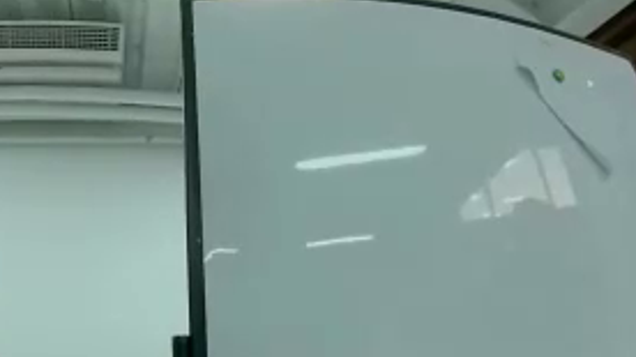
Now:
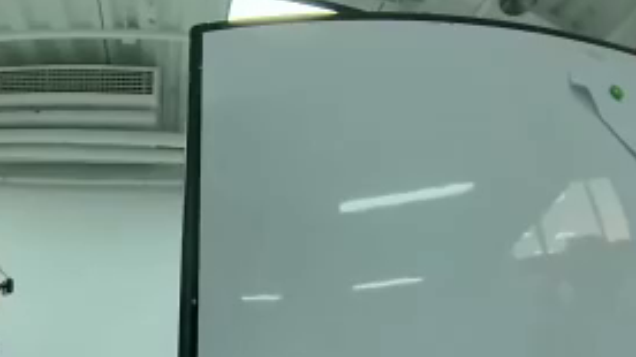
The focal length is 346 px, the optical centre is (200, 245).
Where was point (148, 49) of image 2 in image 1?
[114, 5]
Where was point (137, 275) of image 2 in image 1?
[102, 232]
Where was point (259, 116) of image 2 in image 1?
[247, 81]
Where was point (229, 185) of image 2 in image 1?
[223, 141]
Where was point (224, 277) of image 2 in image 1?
[223, 219]
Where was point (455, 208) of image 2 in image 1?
[409, 165]
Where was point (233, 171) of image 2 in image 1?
[227, 129]
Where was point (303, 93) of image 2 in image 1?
[284, 62]
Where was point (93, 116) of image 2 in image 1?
[56, 72]
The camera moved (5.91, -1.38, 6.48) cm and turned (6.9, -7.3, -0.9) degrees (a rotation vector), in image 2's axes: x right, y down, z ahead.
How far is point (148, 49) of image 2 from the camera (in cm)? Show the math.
In image 1: (114, 5)
Lens distortion: too large to triangulate
Depth ≈ 179.3 cm
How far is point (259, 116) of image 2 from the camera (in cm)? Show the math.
In image 1: (247, 81)
Lens distortion: too large to triangulate
Depth ≈ 43.6 cm
